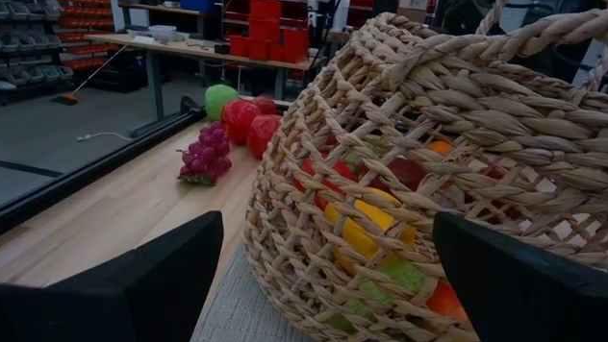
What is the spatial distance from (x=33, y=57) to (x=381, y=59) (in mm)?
4783

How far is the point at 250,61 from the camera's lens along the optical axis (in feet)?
7.057

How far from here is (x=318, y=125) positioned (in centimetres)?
19.6

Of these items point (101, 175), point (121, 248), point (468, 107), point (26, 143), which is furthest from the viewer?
point (26, 143)

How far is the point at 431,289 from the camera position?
0.491 ft

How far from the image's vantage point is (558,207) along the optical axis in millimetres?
127

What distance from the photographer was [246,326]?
0.809 feet

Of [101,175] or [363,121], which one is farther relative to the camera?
[101,175]

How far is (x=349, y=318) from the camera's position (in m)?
0.176

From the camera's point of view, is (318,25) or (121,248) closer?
(121,248)

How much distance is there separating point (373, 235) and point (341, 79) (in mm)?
92

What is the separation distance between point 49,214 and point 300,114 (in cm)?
33.3

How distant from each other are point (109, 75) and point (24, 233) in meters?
4.489

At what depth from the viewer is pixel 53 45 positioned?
12.151 ft

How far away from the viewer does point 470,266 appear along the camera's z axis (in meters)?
0.086

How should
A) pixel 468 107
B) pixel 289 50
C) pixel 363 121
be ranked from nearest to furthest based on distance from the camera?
pixel 468 107 → pixel 363 121 → pixel 289 50

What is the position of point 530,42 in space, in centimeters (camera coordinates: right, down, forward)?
(9.0, -5.1, 12.3)

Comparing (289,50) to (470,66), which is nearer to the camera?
(470,66)

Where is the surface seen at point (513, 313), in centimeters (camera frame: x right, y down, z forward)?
(4.9, 3.4, 7.2)

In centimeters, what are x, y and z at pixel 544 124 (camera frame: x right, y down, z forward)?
(9.6, -1.9, 12.3)

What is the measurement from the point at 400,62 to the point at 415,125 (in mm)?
31

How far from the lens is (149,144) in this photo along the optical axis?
21.25 inches
